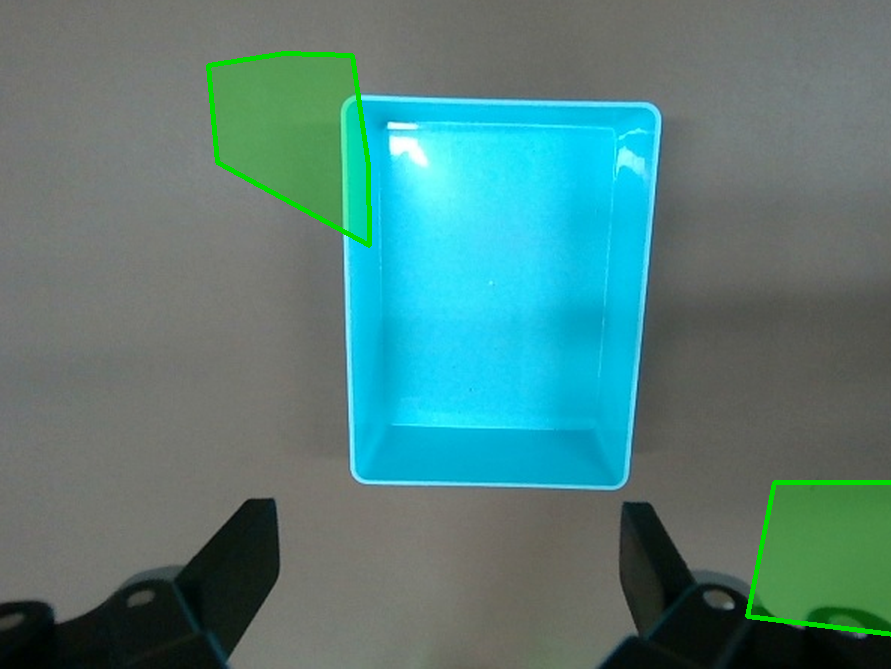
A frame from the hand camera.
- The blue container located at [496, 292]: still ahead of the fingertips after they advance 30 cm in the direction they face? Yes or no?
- yes
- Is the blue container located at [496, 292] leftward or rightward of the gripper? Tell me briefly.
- Confirmed: right.
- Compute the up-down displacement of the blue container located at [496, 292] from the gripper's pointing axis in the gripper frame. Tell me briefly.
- You need 4.8 cm up.
